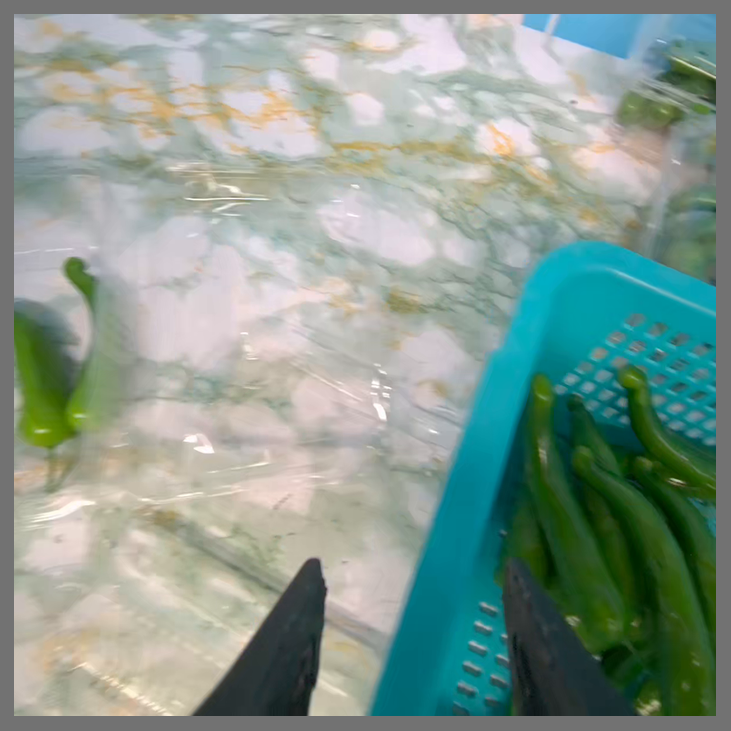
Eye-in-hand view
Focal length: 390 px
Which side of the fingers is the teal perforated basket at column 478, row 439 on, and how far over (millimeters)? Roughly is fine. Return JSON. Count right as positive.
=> {"right_mm": 26}
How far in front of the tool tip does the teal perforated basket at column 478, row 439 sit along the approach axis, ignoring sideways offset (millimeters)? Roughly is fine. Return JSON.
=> {"value_mm": 50}
